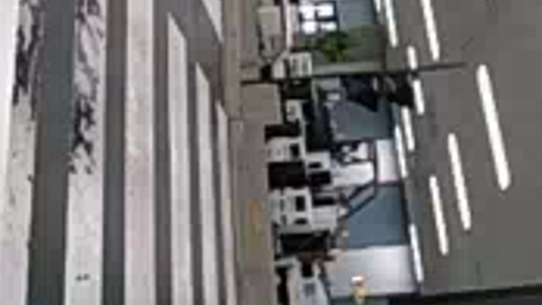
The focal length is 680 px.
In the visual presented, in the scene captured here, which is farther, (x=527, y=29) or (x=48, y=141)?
(x=527, y=29)

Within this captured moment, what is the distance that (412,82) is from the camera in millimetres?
7599

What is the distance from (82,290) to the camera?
2.813 m

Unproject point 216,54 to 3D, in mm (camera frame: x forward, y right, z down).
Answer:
(6796, -564, -1004)

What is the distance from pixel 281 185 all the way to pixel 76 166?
6037 mm

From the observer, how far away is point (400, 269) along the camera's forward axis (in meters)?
9.349

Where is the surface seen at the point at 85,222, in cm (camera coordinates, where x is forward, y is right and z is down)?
(291.6, -80.2, 29.7)

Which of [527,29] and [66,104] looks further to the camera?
[527,29]

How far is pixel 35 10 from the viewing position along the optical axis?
8.295ft

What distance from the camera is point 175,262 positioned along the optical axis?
4405 mm

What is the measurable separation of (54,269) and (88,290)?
35.9 cm

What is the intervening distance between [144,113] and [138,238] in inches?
29.13

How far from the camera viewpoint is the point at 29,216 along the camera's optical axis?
236.8 centimetres

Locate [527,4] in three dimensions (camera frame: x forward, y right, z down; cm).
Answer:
(535.7, 200.8, -117.3)

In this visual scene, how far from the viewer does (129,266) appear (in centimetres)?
346.5

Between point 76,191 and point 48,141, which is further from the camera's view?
point 76,191

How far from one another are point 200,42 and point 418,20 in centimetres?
279.1

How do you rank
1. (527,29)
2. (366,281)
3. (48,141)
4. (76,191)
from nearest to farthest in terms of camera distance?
(48,141)
(76,191)
(527,29)
(366,281)

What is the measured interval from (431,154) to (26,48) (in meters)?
6.650

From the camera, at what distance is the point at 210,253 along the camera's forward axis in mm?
5515

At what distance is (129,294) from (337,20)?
16.647 ft

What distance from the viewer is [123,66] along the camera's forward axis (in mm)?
3586

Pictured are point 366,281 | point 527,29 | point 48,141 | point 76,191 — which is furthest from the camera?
point 366,281
